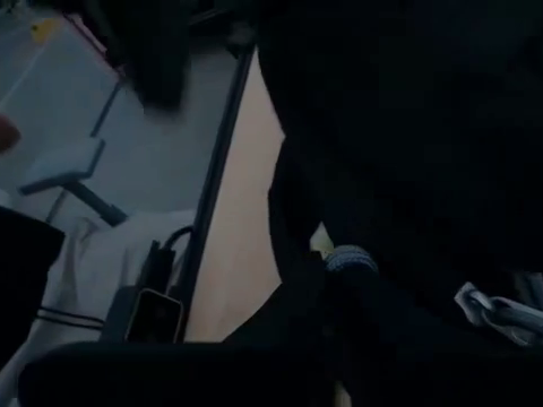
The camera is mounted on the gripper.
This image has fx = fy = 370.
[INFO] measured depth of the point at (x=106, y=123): 2.381 meters
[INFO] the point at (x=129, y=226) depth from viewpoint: 0.739 meters
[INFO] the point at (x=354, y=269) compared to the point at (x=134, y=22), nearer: the point at (x=354, y=269)
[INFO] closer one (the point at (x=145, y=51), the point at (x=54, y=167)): the point at (x=145, y=51)
